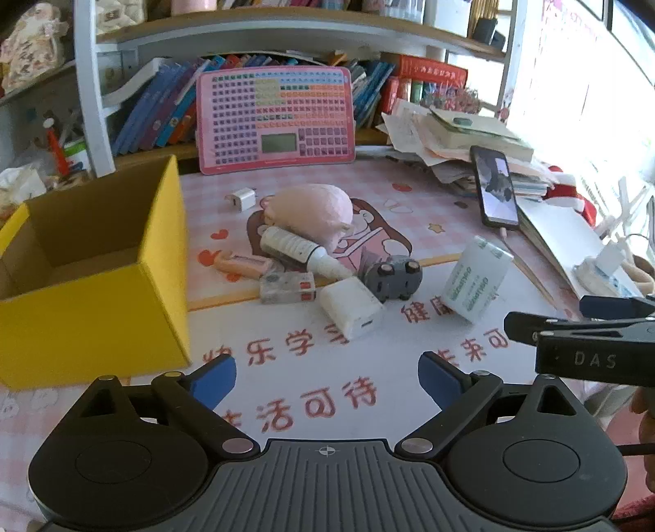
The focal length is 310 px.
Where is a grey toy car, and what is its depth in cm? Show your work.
Location: (395, 278)
Edge pixels: (357, 272), (420, 283)
Apparent size = sqrt((420 - 357)^2 + (283 - 272)^2) = 64 px
Physical size ≈ 6.8 cm
Depth = focal length * physical size / apparent size = 310 * 6.8 / 64 = 32.9 cm
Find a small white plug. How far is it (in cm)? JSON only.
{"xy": [242, 199], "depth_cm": 41.9}
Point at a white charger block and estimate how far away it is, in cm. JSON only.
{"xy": [352, 307], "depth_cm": 27.5}
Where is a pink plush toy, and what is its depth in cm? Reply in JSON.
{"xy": [311, 213], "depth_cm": 33.3}
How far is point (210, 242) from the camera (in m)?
0.38
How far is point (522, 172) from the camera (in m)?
0.47
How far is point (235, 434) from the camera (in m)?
0.06
